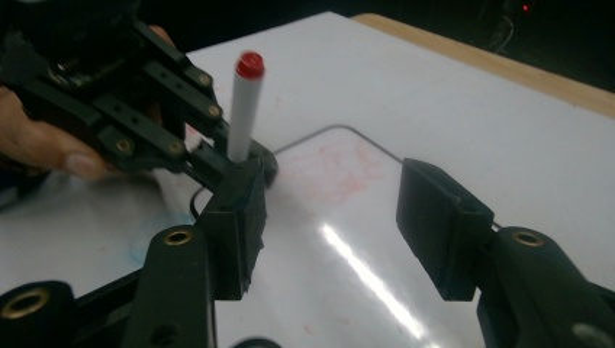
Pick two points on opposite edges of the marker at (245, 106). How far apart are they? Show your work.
Actual size: about 1.2 cm
Edges: (230, 104), (256, 109)
Apparent size = sqrt((256 - 230)^2 + (109 - 104)^2) = 26 px
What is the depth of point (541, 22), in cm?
129.1
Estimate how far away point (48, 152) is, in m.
0.15
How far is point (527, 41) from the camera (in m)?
1.35
